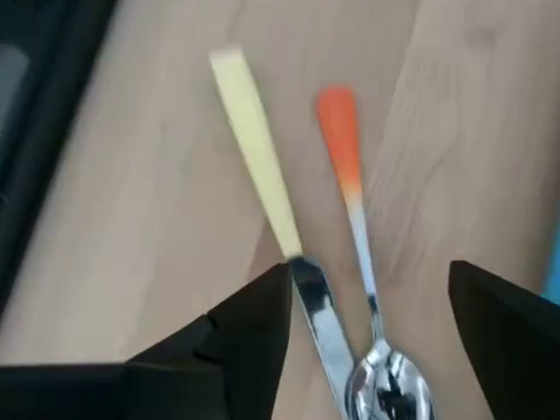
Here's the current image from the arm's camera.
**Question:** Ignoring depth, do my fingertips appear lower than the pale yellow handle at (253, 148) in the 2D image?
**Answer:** Yes.

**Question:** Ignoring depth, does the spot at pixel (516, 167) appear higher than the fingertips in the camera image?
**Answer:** Yes.

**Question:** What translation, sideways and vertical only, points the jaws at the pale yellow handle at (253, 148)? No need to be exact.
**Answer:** Shift it 2 inches to the left and 1 inch up.

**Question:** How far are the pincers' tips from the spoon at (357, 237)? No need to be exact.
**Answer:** My estimate: 4 inches.

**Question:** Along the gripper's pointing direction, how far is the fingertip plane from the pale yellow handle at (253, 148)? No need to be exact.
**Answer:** 4 inches in the pointing direction.

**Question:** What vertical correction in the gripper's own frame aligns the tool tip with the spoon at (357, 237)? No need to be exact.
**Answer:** In gripper coordinates, the vertical correction needed to align with the spoon at (357, 237) is 1 inch down.

